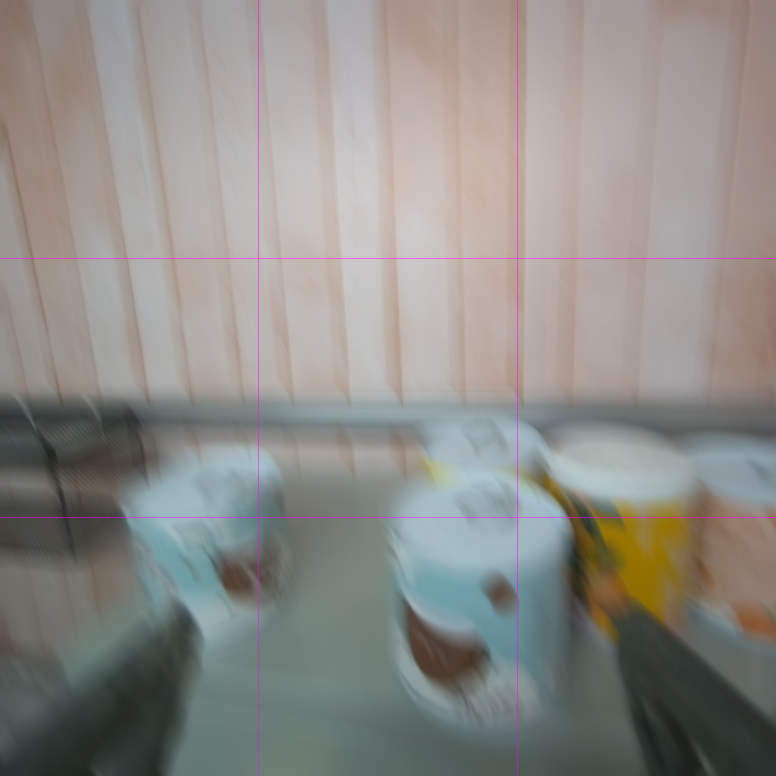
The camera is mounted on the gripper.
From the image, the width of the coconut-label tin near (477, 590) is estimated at 66 mm.
